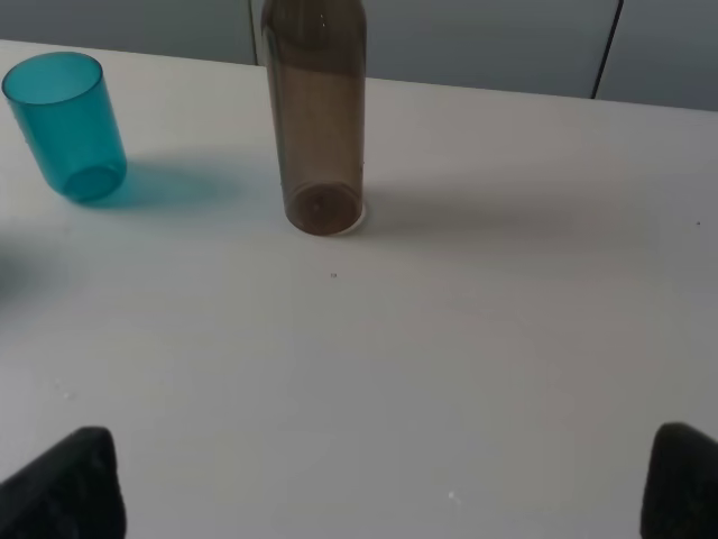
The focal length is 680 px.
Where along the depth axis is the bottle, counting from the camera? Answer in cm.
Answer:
Somewhere near 43.6 centimeters.
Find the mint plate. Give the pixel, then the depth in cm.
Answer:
There isn't a mint plate in this view.
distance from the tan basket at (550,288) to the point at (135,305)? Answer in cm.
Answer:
I can't tell, because I don't see any tan basket.
